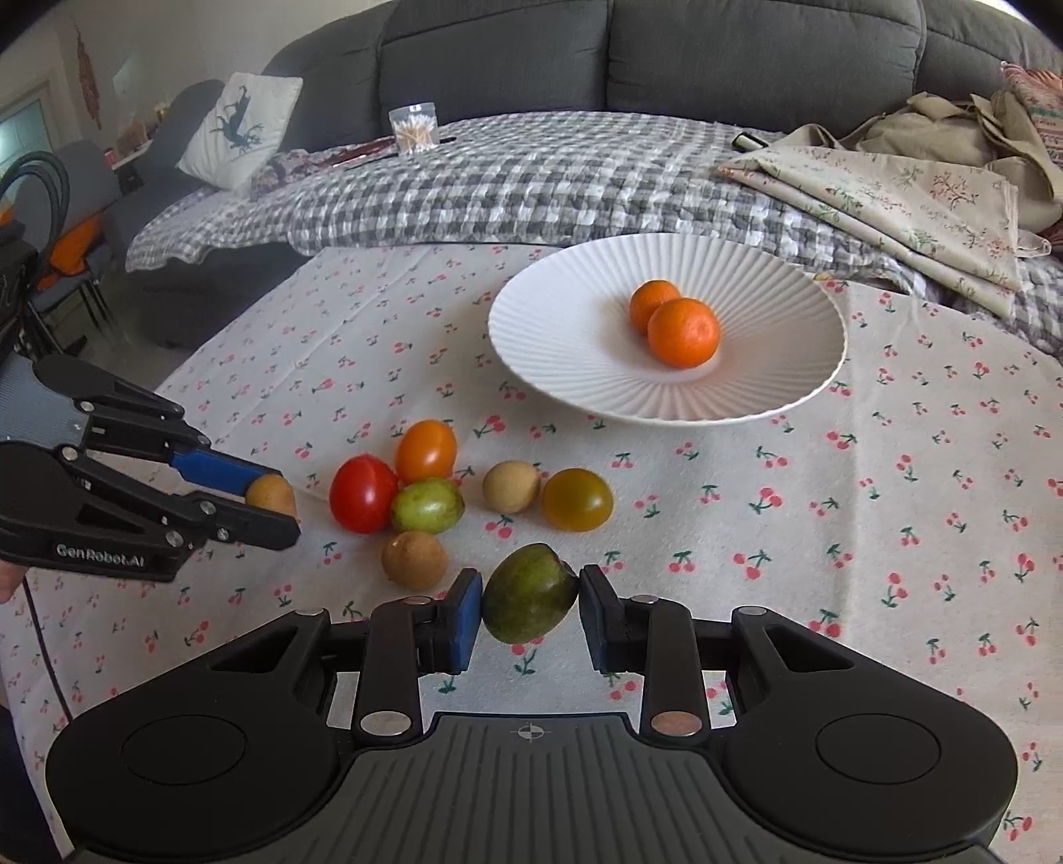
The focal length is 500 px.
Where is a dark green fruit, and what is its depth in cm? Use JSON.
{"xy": [527, 593], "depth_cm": 12.9}
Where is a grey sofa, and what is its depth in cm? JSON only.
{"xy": [664, 52], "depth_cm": 63.1}
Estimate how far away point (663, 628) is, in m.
0.084
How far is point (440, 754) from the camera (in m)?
0.051
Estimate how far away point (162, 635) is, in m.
0.208
